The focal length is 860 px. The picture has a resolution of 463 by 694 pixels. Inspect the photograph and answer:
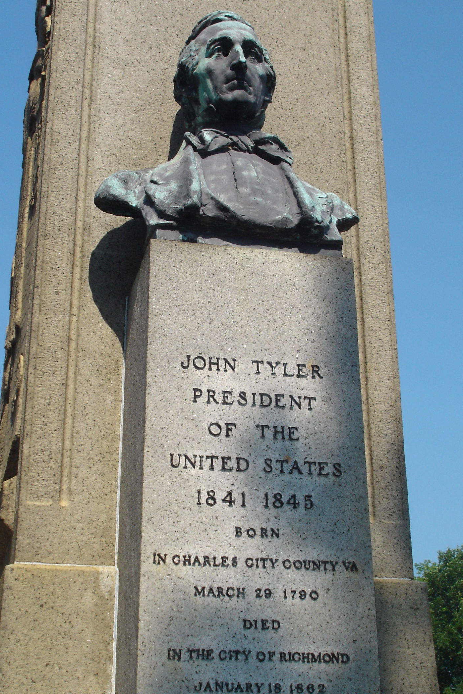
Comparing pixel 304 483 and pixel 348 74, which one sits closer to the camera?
pixel 304 483

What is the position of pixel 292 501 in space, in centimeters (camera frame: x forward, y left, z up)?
(428, -30, -77)

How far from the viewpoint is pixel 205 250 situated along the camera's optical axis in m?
4.72

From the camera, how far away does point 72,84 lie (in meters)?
6.09

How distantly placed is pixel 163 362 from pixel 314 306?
94 cm

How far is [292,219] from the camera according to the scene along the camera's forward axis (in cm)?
504

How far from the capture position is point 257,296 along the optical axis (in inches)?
185

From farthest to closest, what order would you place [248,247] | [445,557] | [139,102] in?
[445,557], [139,102], [248,247]

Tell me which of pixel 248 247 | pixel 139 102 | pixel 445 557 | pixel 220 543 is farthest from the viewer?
pixel 445 557

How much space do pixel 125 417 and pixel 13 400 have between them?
4.07 ft

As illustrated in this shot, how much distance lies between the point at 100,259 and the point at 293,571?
8.07ft

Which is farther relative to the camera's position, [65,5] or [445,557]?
[445,557]

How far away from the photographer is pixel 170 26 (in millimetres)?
6566

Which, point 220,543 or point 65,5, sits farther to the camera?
point 65,5

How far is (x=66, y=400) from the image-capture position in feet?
16.8

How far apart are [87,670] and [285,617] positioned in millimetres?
1147

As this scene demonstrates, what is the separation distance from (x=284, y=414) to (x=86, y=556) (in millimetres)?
1378

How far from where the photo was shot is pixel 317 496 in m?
4.33

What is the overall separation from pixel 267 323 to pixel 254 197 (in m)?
0.86

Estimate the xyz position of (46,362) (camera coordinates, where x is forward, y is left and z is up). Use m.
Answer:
(5.18, 1.11, -0.09)

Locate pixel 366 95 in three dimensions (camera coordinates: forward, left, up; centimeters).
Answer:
(684, -107, 199)

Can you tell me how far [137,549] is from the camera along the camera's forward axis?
407 centimetres

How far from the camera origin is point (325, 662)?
399 centimetres
